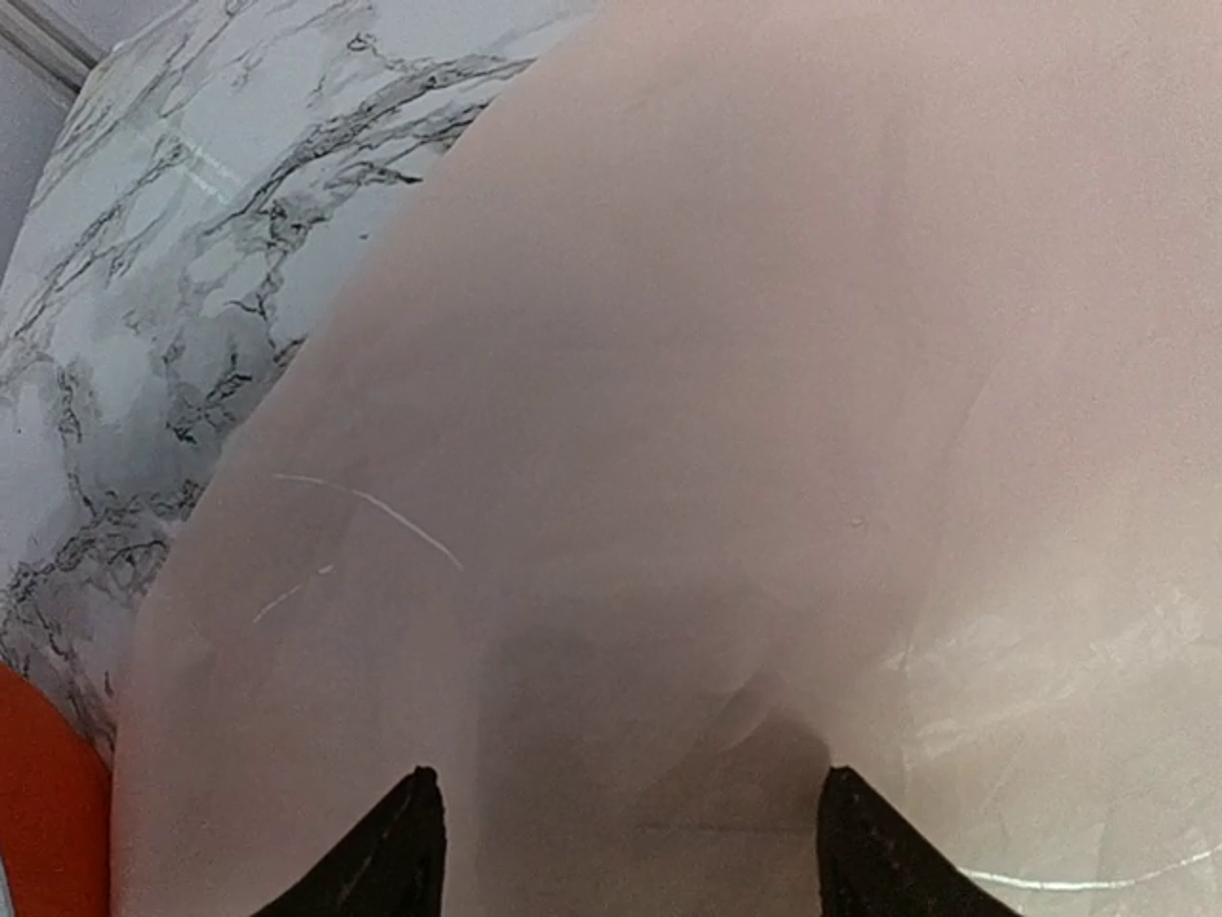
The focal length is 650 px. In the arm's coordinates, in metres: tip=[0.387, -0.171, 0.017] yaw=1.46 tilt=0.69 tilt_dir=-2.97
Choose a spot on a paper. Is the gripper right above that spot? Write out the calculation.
Paper: pixel (757, 428)
Spot straight below the gripper: (642, 791)
Gap right in the image ≈ 0.022 m
Gap up in the image ≈ 0.063 m
Image right, in the arm's axes = (cos(yaw), sin(yaw)) = (cos(1.46), sin(1.46)) = (0.111, 0.994)
Image up, in the arm's axes = (-sin(yaw), cos(yaw)) = (-0.994, 0.111)
Move = gap right × image right + gap up × image up = 0.022 × (0.111, 0.994) + 0.063 × (-0.994, 0.111) = (-0.060, 0.029) m
Goal = tip + move = (0.387, -0.171) + (-0.060, 0.029) = (0.327, -0.142) m
Length of the move = √((-0.060)² + 0.029²) = 0.067 m
Lined up (within 0.02 m)? 0.067 ≥ 0.02, so no
